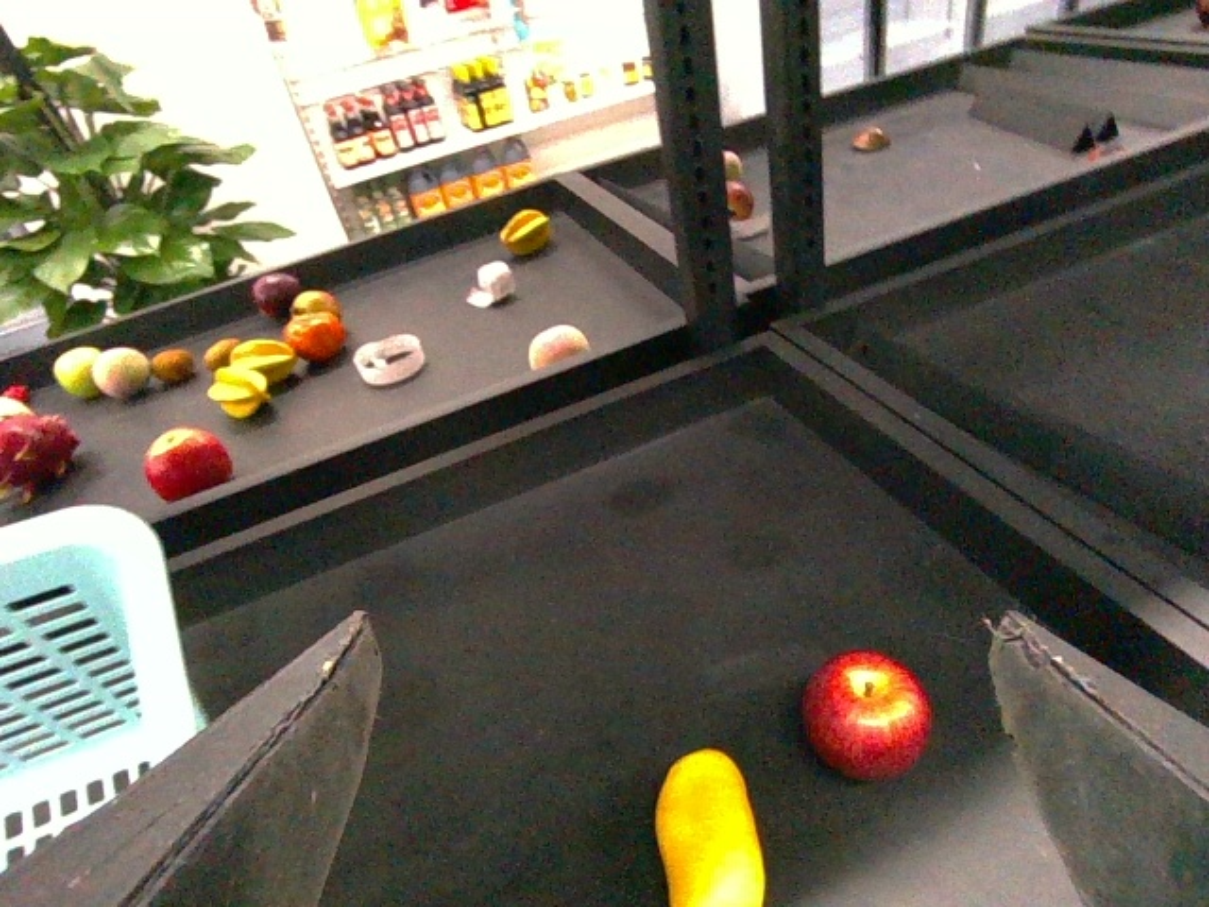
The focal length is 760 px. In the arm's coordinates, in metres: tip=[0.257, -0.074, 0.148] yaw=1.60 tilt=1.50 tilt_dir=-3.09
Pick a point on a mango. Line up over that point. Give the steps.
Mango: at (707, 832)
Spot straight below the gripper: below the picture
Error right in the picture ≈ -0.023 m
Error up in the picture ≈ 0.175 m
Picture right, in the arm's axes = (cos(yaw), sin(yaw)) = (cos(1.60), sin(1.60)) = (-0.029, 1.000)
Picture up, in the arm's axes = (-sin(yaw), cos(yaw)) = (-1.000, -0.029)
Move = error right × picture right + error up × picture up = -0.023 × (-0.029, 1.000) + 0.175 × (-1.000, -0.029) = (-0.174, -0.028) m
New position = tip + move = (0.257, -0.074) + (-0.174, -0.028) = (0.083, -0.102) m
Length of the move = √((-0.174)² + (-0.028)²) = 0.176 m
Already lined up (within 0.02 m)? 0.176 ≥ 0.02, so no
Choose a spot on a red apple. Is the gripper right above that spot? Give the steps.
Red apple: at (868, 715)
Spot straight below the gripper: below the picture
Error right in the picture ≈ 0.086 m
Error up in the picture ≈ 0.229 m
Picture right, in the arm's axes = (cos(yaw), sin(yaw)) = (cos(1.60), sin(1.60)) = (-0.029, 1.000)
Picture up, in the arm's axes = (-sin(yaw), cos(yaw)) = (-1.000, -0.029)
Move = error right × picture right + error up × picture up = 0.086 × (-0.029, 1.000) + 0.229 × (-1.000, -0.029) = (-0.231, 0.079) m
New position = tip + move = (0.257, -0.074) + (-0.231, 0.079) = (0.026, 0.005) m
Length of the move = √((-0.231)² + 0.079²) = 0.244 m
Lined up (within 0.02 m)? 0.244 ≥ 0.02, so no
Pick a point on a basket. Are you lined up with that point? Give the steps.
Basket: at (78, 641)
Spot straight below the gripper: below the picture
Error right in the picture ≈ -0.331 m
Error up in the picture ≈ 0.202 m
Picture right, in the arm's axes = (cos(yaw), sin(yaw)) = (cos(1.60), sin(1.60)) = (-0.029, 1.000)
Picture up, in the arm's axes = (-sin(yaw), cos(yaw)) = (-1.000, -0.029)
Move = error right × picture right + error up × picture up = -0.331 × (-0.029, 1.000) + 0.202 × (-1.000, -0.029) = (-0.192, -0.337) m
New position = tip + move = (0.257, -0.074) + (-0.192, -0.337) = (0.065, -0.411) m
Length of the move = √((-0.192)² + (-0.337)²) = 0.388 m
Lined up (within 0.02 m)? 0.388 ≥ 0.02, so no
